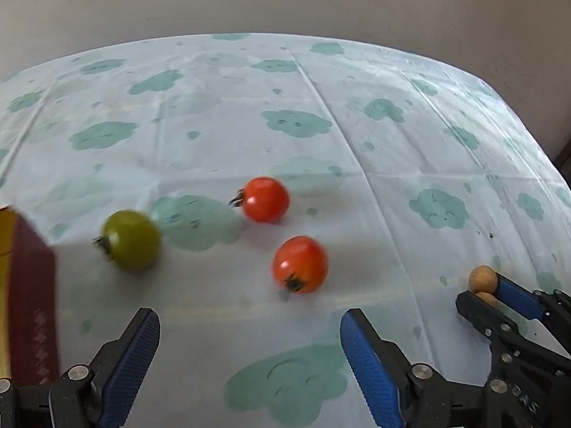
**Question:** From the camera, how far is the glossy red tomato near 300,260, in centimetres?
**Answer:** 15.5 cm

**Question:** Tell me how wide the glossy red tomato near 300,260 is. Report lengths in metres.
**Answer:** 0.031 m

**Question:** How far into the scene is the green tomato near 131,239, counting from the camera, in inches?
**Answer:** 6.0 in

